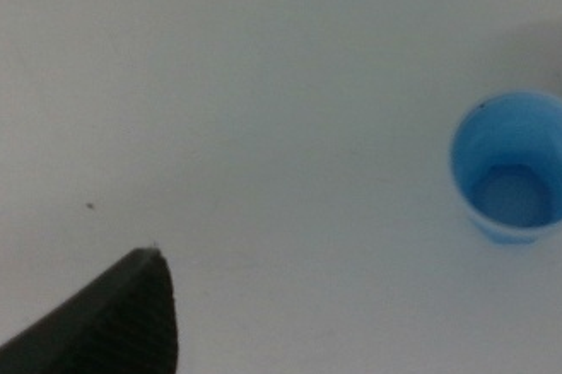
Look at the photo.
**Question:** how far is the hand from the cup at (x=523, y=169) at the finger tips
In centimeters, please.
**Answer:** about 32.1 cm

